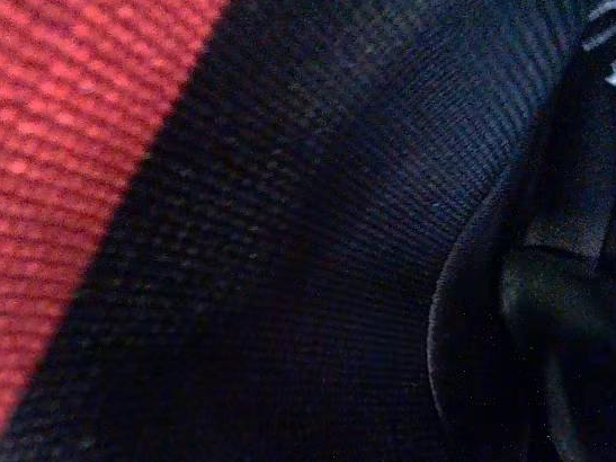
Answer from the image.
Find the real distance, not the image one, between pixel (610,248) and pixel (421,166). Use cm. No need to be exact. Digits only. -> 4
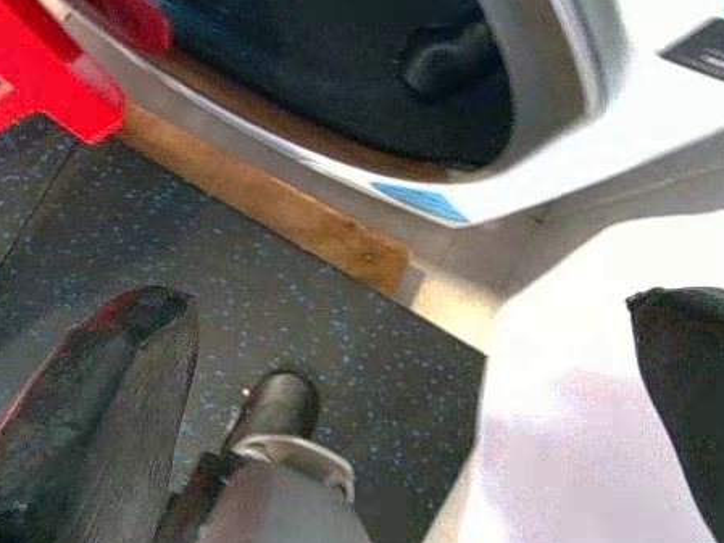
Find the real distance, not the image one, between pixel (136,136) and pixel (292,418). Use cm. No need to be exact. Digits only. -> 35
